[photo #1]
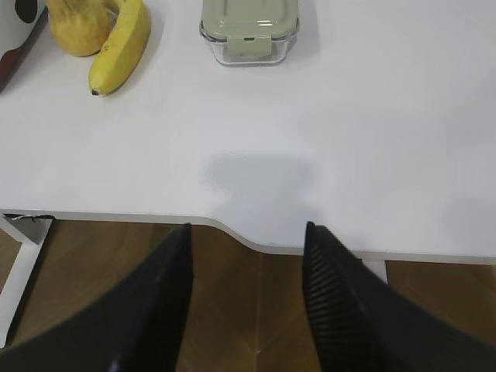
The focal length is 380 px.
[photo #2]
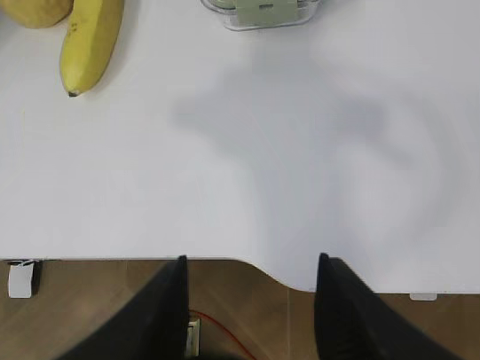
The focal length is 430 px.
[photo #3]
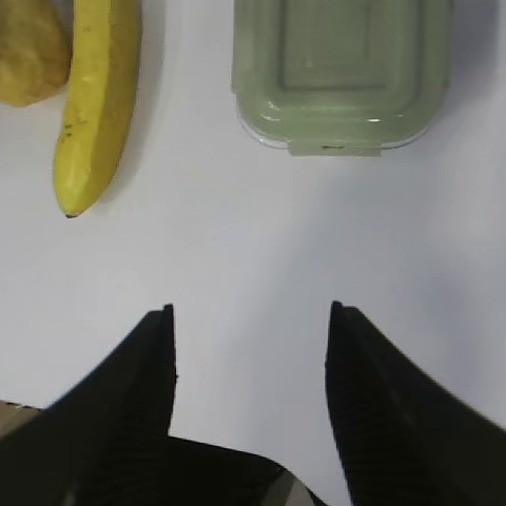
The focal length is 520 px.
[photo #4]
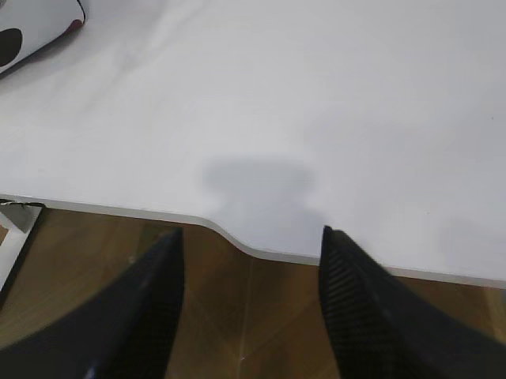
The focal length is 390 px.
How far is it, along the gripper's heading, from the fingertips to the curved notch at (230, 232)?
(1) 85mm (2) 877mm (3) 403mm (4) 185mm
4
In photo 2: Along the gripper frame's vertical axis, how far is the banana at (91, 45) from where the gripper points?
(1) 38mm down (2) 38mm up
2
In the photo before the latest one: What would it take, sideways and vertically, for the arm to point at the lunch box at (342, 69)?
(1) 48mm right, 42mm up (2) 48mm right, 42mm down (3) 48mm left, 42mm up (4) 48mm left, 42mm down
1
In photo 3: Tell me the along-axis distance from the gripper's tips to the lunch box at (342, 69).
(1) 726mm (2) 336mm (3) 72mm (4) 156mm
4
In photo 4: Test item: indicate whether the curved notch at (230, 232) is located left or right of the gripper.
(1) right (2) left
2
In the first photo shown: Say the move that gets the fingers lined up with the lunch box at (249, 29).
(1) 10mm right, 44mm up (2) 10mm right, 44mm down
1
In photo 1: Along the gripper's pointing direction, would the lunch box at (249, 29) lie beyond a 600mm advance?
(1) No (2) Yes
1
